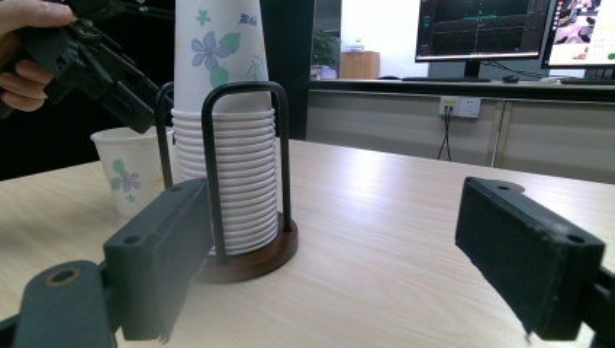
**Say the depth of the spot at (x=189, y=166). (in centimeters) Return JSON.**
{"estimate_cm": 20.7}

**What's the camera's distance to the spot at (x=360, y=25)? (in centimeters) Return JSON.**
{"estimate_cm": 268.9}

**how far the spot at (x=25, y=21) from the spot at (x=509, y=99)
(in centimeters) Return JSON.**
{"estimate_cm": 154.8}

**Find which of the spot at (x=509, y=99) and the spot at (x=184, y=77) lies farther from the camera. Return JSON.**
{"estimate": "spot at (x=509, y=99)"}

**Please compare the spot at (x=25, y=21) and the spot at (x=396, y=196) and say which is nearer to the camera. Return JSON.**
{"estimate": "spot at (x=25, y=21)"}

**I'm wondering how far the spot at (x=189, y=166) is from the spot at (x=360, y=25). (in centimeters) Return JSON.**
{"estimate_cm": 283.6}

